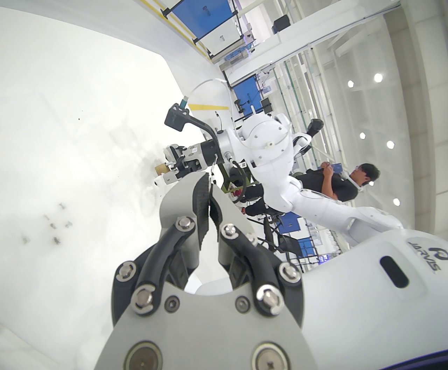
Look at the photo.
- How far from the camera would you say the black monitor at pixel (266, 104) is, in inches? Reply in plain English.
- About 172.1 inches from the camera.
